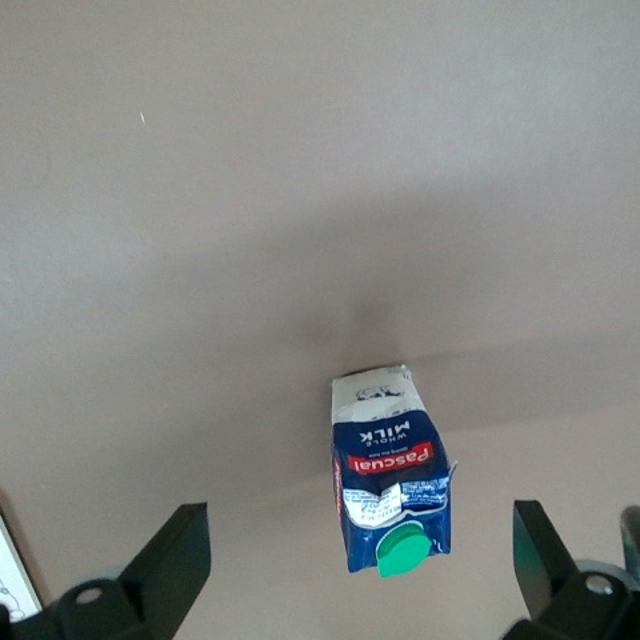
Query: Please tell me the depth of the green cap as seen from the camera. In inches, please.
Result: 12
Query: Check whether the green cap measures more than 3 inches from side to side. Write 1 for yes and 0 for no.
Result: 0
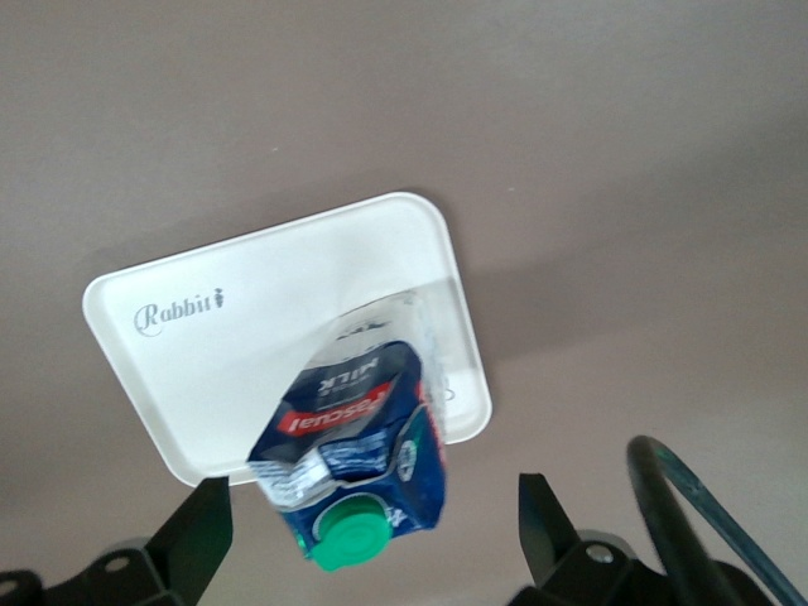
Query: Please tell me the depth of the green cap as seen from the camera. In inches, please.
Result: 8
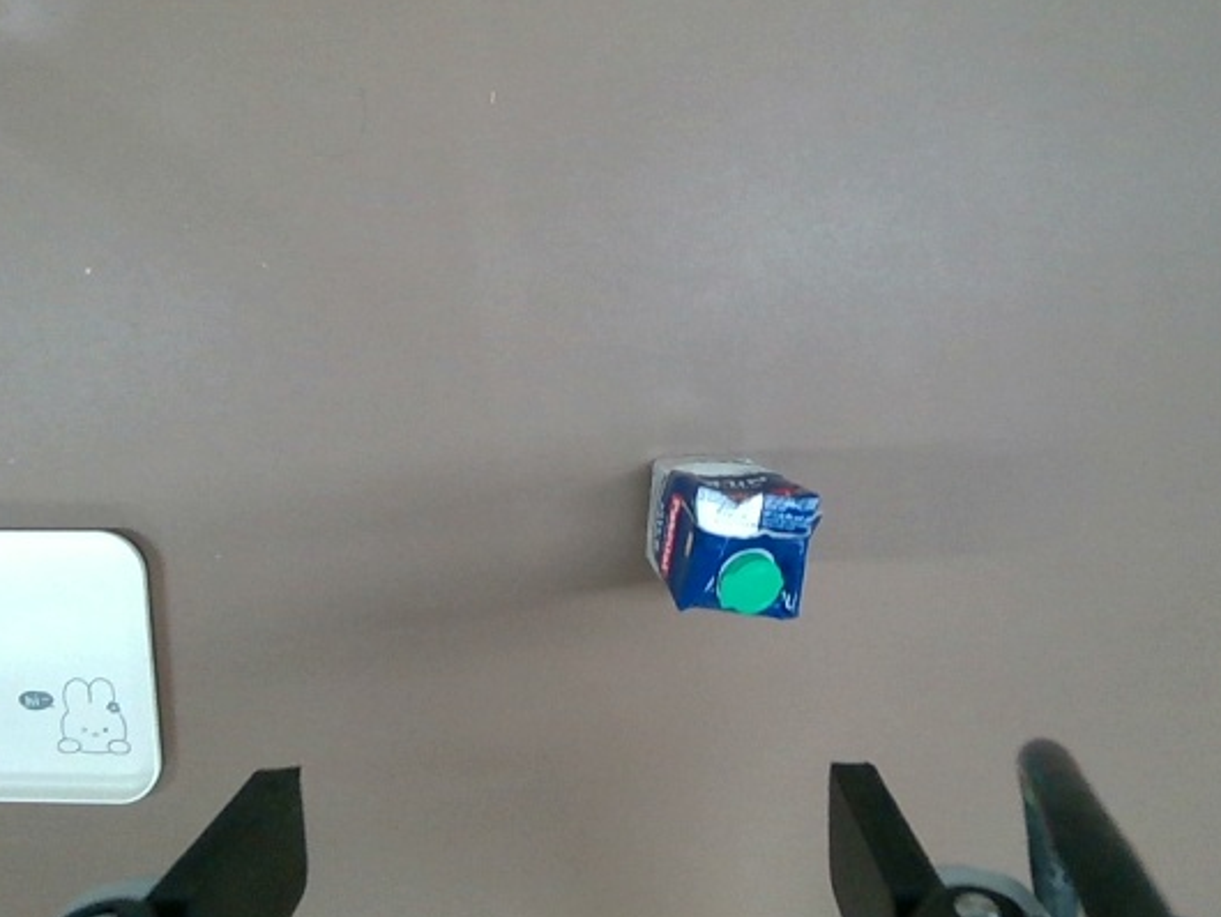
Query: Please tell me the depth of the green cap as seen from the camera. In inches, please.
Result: 18
